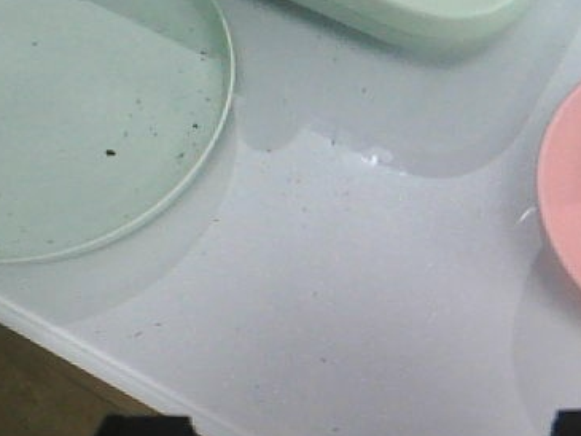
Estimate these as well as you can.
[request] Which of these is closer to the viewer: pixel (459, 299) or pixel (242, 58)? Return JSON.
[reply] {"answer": "pixel (459, 299)"}
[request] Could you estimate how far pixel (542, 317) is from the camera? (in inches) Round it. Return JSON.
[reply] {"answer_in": 13}
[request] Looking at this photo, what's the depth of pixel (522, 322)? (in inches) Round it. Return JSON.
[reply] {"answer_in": 13}
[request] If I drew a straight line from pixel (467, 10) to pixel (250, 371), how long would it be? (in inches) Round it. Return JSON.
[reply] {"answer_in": 7}
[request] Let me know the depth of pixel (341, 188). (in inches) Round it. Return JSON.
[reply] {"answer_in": 14}
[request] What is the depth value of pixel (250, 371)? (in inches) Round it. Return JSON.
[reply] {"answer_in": 13}
